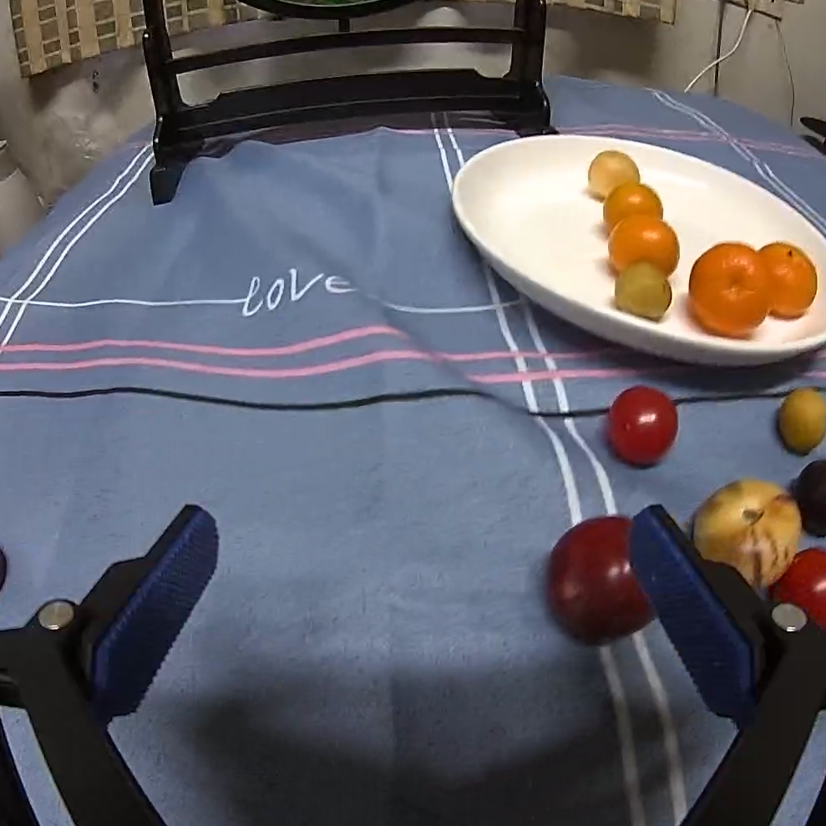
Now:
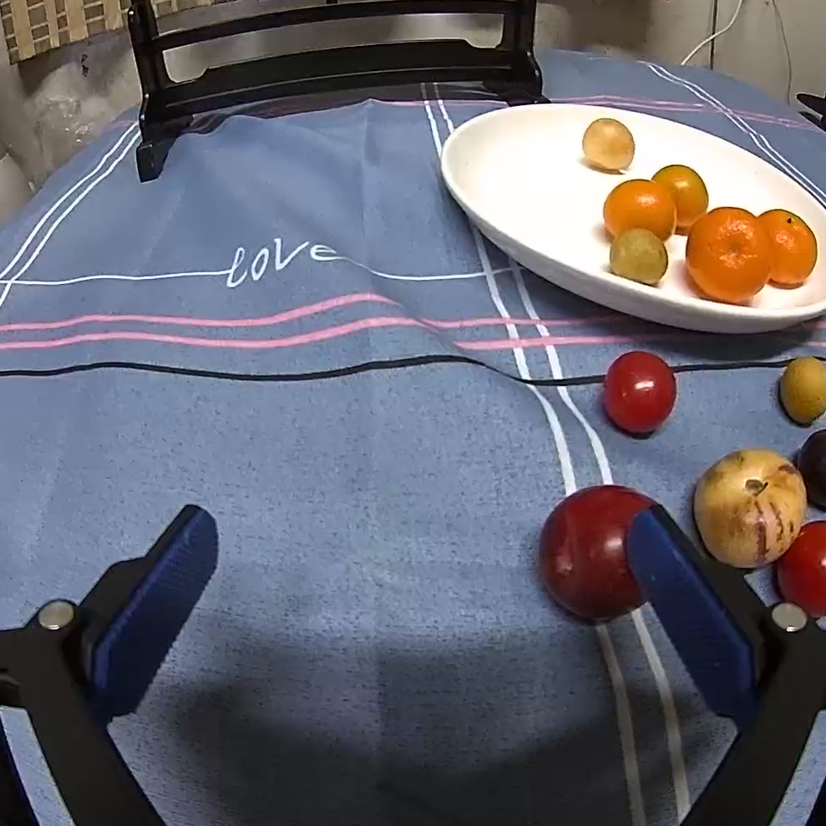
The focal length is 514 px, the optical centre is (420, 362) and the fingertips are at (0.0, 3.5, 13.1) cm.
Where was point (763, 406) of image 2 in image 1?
[762, 437]
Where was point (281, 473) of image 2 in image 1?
[295, 503]
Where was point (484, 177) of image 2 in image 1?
[494, 210]
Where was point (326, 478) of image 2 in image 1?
[340, 508]
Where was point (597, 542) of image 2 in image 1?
[601, 569]
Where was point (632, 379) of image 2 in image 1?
[636, 412]
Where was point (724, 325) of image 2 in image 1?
[725, 358]
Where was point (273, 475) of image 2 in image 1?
[287, 504]
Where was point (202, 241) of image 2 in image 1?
[215, 269]
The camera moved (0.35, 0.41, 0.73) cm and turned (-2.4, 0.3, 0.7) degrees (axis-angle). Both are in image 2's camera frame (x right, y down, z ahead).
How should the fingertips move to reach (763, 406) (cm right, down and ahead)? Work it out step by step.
Same point in image 1: (762, 437)
Lens distortion: too large to triangulate
Depth ≈ 18.5 cm
Right of the camera ≈ 14.8 cm
Down from the camera ≈ 1.9 cm
Offset = (right, down, depth) - fingertips = (14.8, 1.9, 18.5) - (0.0, 3.5, 13.1) = (14.8, -1.6, 5.4) cm
Between the fingers? no
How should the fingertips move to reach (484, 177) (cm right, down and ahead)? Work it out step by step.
Same point in image 1: (494, 210)
Lens distortion: small
With the camera's turn undone = (494, 210) rotated by (2.4, -0.3, -0.7) degrees = (490, 186)
Parallax in y = 186 - 177 = 9 px, too small to triangulate
Depth ≈ 29.4 cm
Right of the camera ≈ 3.9 cm
Down from the camera ≈ -11.2 cm
Offset = (right, down, depth) - fingertips = (3.9, -11.2, 29.4) - (0.0, 3.5, 13.1) = (3.9, -14.7, 16.3) cm
Between the fingers? no
